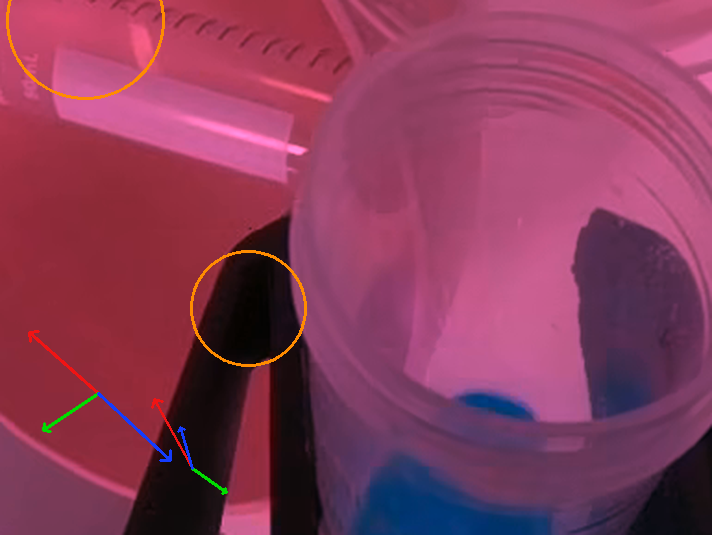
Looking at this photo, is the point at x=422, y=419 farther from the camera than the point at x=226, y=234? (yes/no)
No

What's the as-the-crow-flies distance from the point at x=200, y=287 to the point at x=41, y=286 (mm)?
About 37 mm

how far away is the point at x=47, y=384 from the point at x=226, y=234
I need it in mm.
About 54 mm

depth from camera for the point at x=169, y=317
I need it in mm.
About 280 mm

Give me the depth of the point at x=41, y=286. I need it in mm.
About 278 mm

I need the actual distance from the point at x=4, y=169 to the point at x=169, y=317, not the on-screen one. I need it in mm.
About 51 mm

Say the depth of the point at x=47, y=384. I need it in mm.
About 267 mm

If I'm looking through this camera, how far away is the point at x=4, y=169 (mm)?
About 278 mm

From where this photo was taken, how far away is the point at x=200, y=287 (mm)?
About 283 mm

